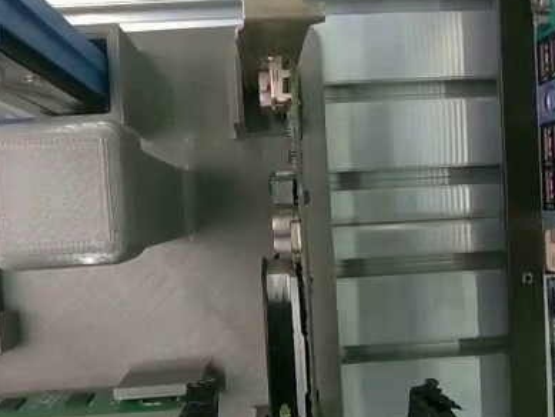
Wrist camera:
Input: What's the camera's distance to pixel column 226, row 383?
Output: roughly 25.0 centimeters
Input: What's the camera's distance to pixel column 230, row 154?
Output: roughly 25.1 centimeters
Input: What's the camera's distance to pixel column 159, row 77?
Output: roughly 25.0 centimeters
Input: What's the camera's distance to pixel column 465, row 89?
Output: roughly 25.5 centimeters
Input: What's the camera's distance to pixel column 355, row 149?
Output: roughly 25.6 centimeters
